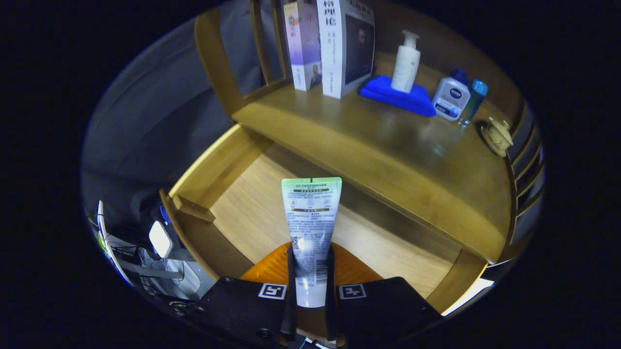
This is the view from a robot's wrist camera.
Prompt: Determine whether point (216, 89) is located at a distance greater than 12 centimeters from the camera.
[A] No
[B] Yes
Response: [B] Yes

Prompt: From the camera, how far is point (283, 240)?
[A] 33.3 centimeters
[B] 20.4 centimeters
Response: [B] 20.4 centimeters

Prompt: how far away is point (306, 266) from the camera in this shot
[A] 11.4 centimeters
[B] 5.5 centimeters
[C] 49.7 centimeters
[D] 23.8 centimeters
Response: [A] 11.4 centimeters

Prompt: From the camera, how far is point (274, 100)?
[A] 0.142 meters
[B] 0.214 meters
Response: [B] 0.214 meters

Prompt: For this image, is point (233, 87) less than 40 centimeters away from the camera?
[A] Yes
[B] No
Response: [A] Yes

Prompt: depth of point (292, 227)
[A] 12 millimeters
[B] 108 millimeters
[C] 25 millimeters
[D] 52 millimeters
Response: [B] 108 millimeters

